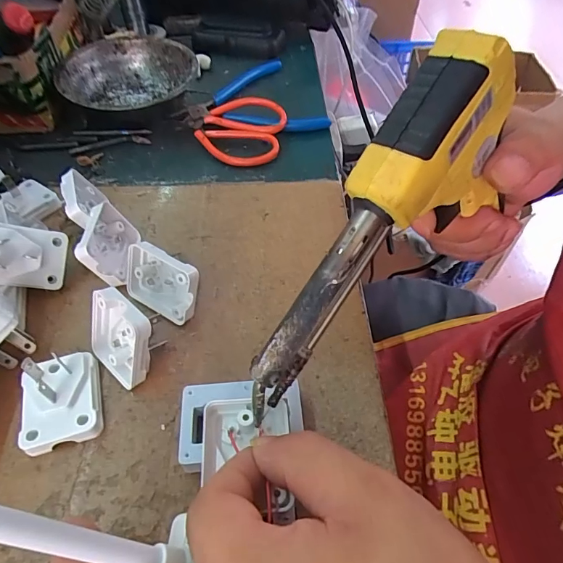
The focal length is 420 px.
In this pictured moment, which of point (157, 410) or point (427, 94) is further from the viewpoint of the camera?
point (157, 410)

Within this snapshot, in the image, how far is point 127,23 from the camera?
50.7cm

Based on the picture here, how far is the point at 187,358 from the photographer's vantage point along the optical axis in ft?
0.806

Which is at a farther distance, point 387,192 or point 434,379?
point 434,379

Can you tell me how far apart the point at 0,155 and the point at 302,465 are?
0.373 m

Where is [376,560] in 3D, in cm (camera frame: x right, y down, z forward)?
(2.6, 7.6, 11.3)

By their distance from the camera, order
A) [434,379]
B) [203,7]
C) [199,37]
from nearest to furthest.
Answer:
[434,379], [199,37], [203,7]

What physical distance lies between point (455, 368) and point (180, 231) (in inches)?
9.82

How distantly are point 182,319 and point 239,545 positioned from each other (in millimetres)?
154

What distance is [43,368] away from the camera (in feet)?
0.735

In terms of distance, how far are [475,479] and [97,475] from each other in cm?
22.3

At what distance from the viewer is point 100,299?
0.219 metres

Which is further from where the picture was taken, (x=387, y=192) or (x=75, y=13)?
(x=75, y=13)

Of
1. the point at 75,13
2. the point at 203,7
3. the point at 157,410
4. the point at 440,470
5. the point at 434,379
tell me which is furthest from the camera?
the point at 203,7

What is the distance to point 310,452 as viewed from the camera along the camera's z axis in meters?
0.153

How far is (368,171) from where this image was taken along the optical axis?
168 millimetres

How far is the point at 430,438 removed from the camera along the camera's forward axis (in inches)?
12.35

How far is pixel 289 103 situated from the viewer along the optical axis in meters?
0.463

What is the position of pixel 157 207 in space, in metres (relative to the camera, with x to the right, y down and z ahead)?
(-0.097, -0.058, 0.326)

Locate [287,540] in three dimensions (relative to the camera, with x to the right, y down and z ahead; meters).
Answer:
(0.002, 0.075, 0.119)

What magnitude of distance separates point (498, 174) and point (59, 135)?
1.220 feet

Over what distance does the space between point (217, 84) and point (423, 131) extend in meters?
0.353

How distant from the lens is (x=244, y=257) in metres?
0.295
